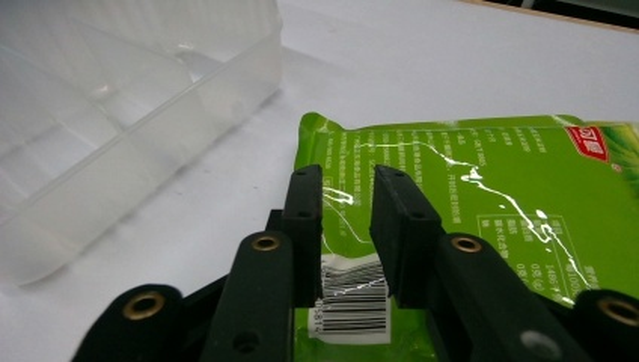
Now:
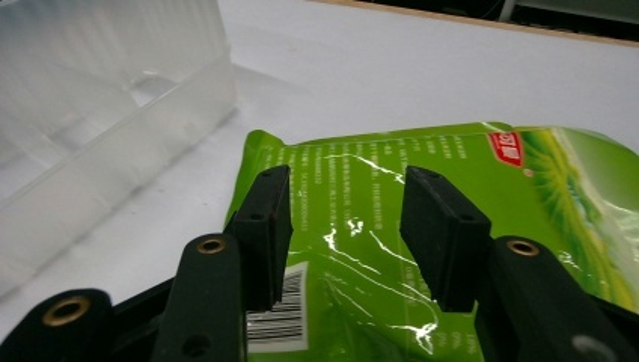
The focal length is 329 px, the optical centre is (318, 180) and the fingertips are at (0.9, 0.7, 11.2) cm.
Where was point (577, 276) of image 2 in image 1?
out of view
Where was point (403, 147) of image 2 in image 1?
[476, 137]
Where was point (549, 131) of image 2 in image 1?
[629, 128]
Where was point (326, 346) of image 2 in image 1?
[412, 340]
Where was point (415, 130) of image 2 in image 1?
[484, 120]
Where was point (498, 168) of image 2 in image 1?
[582, 162]
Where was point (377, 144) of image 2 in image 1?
[448, 132]
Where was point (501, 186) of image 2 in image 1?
[587, 181]
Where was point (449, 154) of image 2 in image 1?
[528, 147]
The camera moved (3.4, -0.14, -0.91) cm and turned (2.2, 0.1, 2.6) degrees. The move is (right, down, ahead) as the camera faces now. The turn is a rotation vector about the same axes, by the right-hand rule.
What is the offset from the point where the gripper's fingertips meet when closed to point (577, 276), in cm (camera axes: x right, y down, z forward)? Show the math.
Match in image 1: out of view, so can't triangulate
Depth ≈ 13.3 cm
Right of the camera = (x - centre x) * depth / focal length = (577 - 318) * 13.3 / 329 = 10.5 cm
Down from the camera = (y - centre y) * depth / focal length = (276 - 180) * 13.3 / 329 = 3.9 cm
From the fingertips = (right, down, depth) - fingertips = (10.5, 3.9, 13.3) - (0.9, 0.7, 11.2) = (9.6, 3.2, 2.1) cm
If I closed now, would that point be between the fingertips? no
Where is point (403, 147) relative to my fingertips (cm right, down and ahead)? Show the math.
Match in image 1: (476, 137)
Lens distortion: small
With the camera's turn undone = (476, 137) rotated by (-2.2, -0.1, -2.6) degrees = (473, 143)
Shift in x = 473 - 403 = 70 px
Pixels from centre = 473 - 318 = 155 px
Depth = (focal length * move right - pixels from centre * move ahead) / shift = (329 * 3.4 - 155 * (-0.91)) / 70 = (1118.6 - (-141.05)) / 70 = 1259.65 / 70 = 18.0 cm
Right of the camera = (x - centre x) * depth / focal length = (403 - 318) * 18.0 / 329 = 4.7 cm
Down from the camera = (y - centre y) * depth / focal length = (147 - 180) * 18.0 / 329 = -1.8 cm
From the fingertips = (right, down, depth) - fingertips = (4.7, -1.8, 18.0) - (0.9, 0.7, 11.2) = (3.8, -2.5, 6.8) cm
If I closed now, would that point be between the fingertips? no
